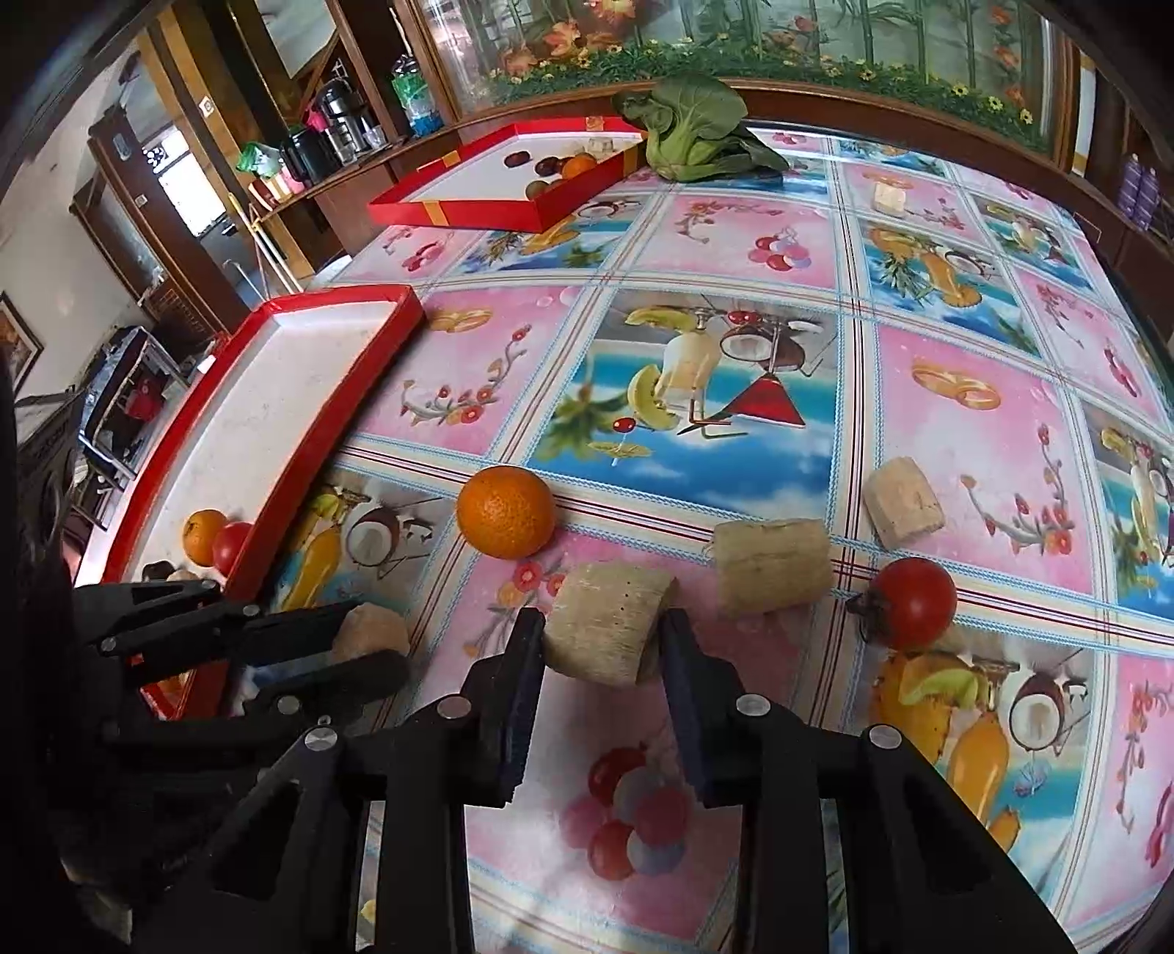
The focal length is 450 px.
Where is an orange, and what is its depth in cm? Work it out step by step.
Position in the image: (507, 511)
Endpoints: (456, 513), (559, 513)
Size in the image = 559 − 456 = 103 px
True size ≈ 3.6 cm
Depth = focal length × true size ÷ size in the image = 450 × 3.6 ÷ 103 = 15.7 cm
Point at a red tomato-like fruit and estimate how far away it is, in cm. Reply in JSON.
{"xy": [913, 602], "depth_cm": 10.5}
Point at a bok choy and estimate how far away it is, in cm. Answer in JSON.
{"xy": [689, 132], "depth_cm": 27.0}
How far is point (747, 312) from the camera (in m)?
0.209
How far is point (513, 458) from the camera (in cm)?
19.3
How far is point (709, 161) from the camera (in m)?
0.293
